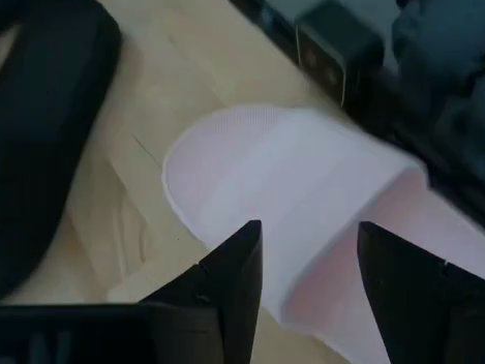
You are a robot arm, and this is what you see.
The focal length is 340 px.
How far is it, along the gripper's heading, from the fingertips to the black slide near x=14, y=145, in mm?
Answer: 113
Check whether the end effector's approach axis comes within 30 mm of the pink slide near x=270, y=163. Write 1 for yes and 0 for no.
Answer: 1
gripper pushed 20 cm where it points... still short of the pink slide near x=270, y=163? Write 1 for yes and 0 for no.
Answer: 0
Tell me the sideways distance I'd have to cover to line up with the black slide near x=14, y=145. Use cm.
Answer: 18.3 left
